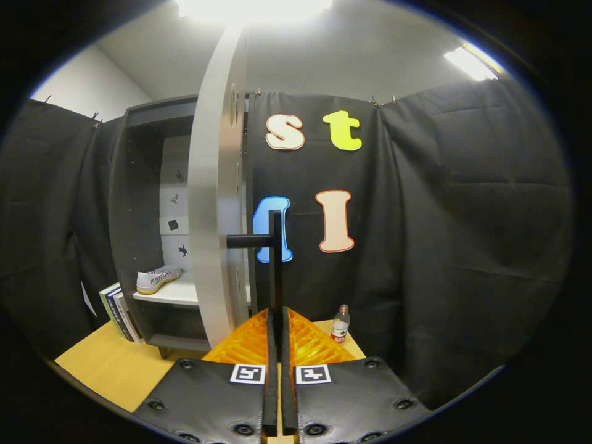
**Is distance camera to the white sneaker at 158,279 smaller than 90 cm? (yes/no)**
yes

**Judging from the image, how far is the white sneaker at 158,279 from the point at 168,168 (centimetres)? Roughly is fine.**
Best guess: 47 cm.

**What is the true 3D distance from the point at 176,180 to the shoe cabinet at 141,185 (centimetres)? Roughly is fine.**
Straight line: 16 cm.

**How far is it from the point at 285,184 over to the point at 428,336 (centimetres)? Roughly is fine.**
Around 103 cm.

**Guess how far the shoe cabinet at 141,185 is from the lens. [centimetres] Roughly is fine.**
It's roughly 49 cm from the lens.

